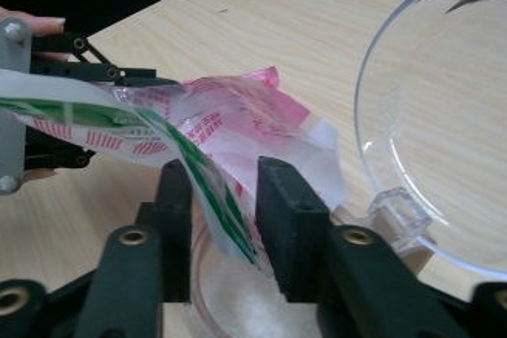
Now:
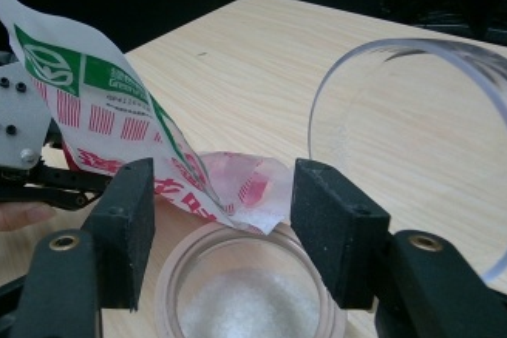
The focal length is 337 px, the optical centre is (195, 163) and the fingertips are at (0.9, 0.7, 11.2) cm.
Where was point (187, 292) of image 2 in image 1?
[207, 262]
